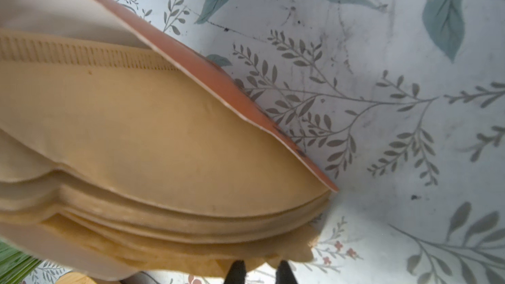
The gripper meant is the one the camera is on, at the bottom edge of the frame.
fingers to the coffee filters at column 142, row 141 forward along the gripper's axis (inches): 0.4
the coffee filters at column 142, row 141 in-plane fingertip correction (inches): left 1.6, then up 2.0
